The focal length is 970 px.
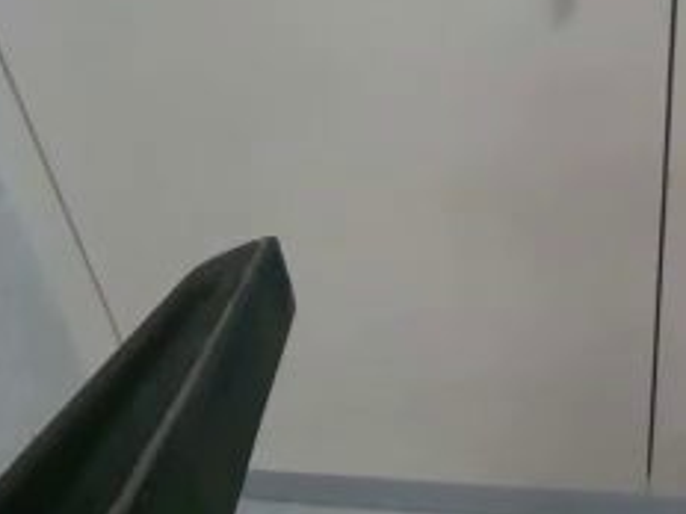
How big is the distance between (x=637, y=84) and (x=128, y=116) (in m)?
0.314

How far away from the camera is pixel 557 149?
56.5 centimetres

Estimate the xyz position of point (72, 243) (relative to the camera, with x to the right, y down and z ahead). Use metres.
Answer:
(-0.180, -0.007, 0.717)

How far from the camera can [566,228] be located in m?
0.598

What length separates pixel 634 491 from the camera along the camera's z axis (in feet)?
2.387

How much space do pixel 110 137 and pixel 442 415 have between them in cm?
30.0

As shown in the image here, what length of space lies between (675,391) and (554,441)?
0.108 m

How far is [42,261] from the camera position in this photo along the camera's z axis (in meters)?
0.734

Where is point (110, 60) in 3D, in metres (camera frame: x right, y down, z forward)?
(-0.132, -0.115, 0.618)

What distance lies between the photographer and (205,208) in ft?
2.182

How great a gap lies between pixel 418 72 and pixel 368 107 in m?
0.041

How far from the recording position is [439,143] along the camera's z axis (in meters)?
0.586

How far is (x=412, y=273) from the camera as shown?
652 millimetres

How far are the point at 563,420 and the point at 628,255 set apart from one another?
16.4cm

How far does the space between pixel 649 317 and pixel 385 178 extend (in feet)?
0.651

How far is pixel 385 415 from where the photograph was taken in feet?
2.433

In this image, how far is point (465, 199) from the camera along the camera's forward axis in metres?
0.605

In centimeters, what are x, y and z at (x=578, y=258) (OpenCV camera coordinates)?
(15.2, 0.1, 60.9)
